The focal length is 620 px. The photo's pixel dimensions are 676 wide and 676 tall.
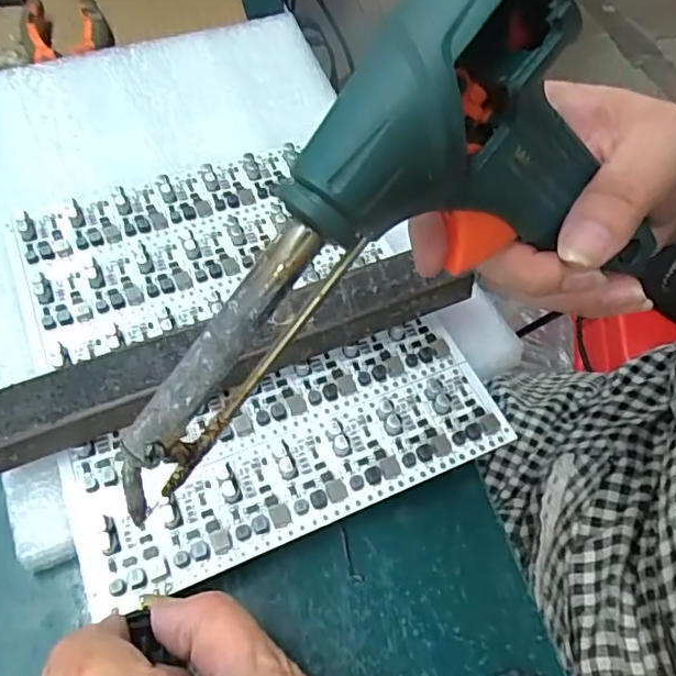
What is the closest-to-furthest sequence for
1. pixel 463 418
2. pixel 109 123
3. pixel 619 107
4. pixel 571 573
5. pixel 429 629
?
pixel 619 107, pixel 429 629, pixel 463 418, pixel 571 573, pixel 109 123

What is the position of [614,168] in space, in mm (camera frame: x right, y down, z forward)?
(88, -54, 198)

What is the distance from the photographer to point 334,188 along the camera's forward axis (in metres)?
0.160

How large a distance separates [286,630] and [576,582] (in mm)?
149

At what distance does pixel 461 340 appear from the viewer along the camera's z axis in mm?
287

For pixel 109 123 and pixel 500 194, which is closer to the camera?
pixel 500 194

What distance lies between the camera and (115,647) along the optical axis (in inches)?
6.46

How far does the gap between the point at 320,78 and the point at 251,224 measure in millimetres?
124

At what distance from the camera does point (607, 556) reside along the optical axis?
0.293 meters

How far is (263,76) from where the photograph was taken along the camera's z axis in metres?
0.372

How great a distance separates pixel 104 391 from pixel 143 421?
0.067 metres

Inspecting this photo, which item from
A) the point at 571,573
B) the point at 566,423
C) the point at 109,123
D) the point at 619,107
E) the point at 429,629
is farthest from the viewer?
the point at 566,423

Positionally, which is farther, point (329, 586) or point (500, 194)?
point (329, 586)

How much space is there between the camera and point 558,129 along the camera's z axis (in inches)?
7.50

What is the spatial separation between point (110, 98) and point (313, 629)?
0.975 feet

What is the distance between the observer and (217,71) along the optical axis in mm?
367

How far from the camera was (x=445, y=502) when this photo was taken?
25.9 centimetres

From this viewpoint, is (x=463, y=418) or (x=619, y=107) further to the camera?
(x=463, y=418)

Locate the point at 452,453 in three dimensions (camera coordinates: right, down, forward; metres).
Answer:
(0.047, 0.047, 0.255)

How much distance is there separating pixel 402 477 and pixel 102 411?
0.118m

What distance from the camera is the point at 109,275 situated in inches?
11.47

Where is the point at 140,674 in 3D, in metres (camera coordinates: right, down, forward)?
(-0.049, 0.082, 0.153)
